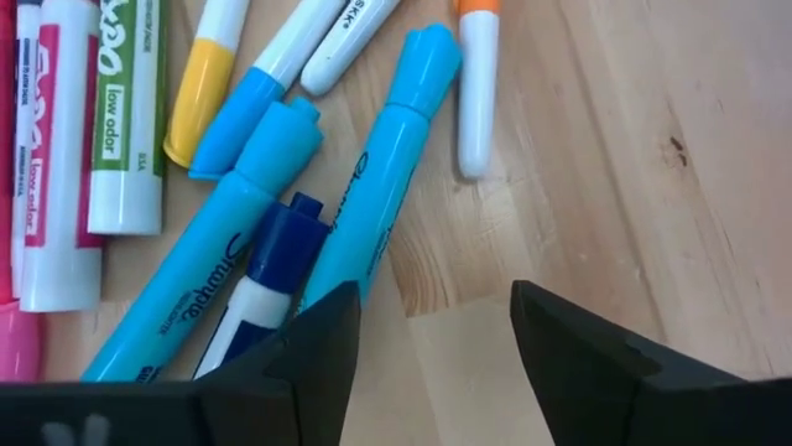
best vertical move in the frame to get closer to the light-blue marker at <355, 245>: up
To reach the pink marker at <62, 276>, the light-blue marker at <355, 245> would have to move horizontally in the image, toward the left.
